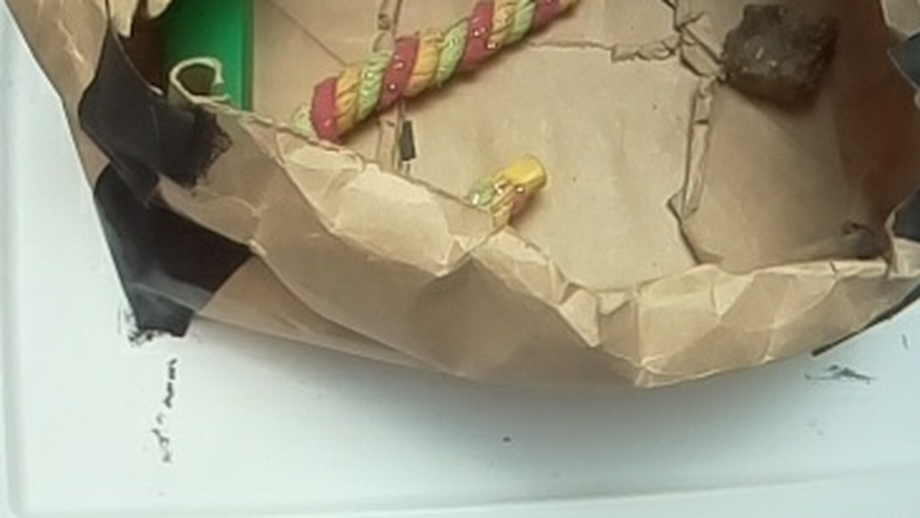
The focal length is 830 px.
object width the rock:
3.6 cm
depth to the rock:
27.3 cm
